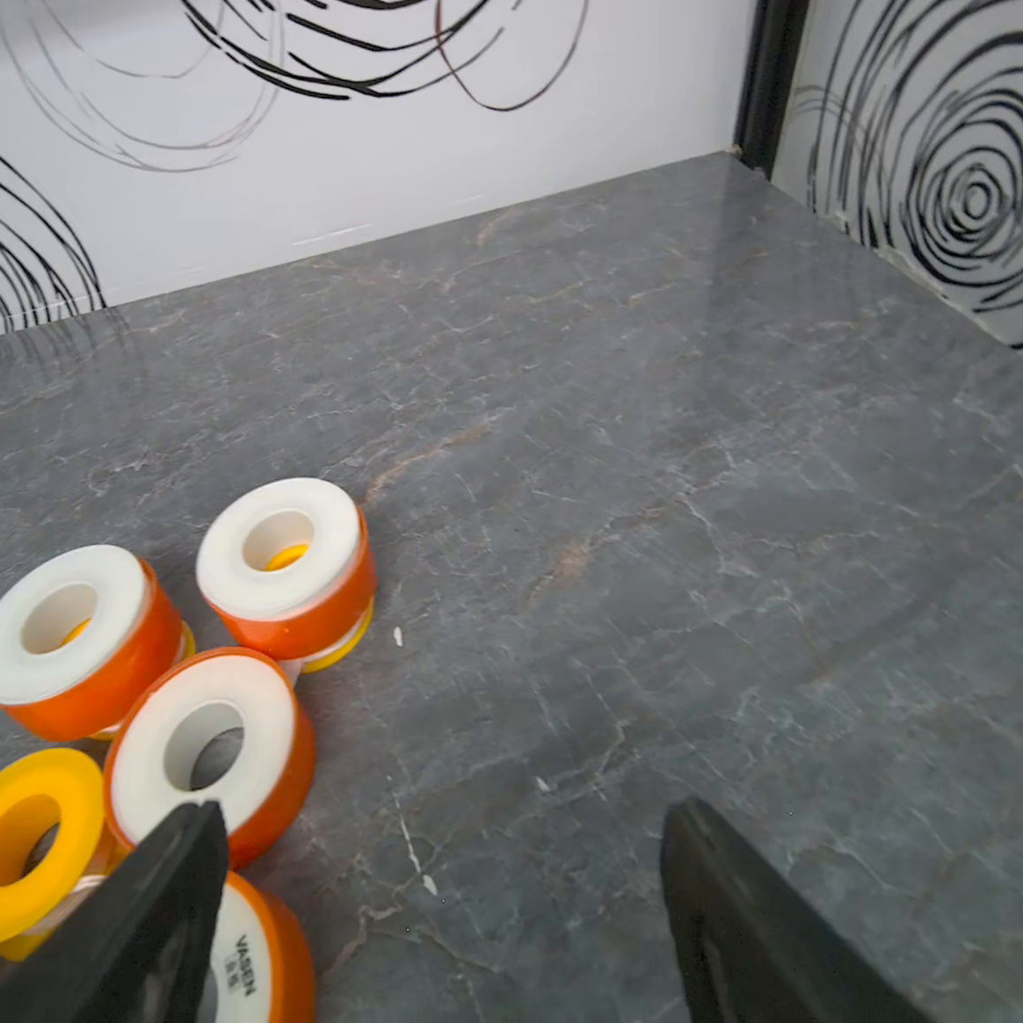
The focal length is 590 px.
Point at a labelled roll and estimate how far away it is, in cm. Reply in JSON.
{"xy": [221, 691], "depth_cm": 22.9}
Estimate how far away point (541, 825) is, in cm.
20.1
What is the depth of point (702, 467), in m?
0.291
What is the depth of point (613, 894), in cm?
18.5
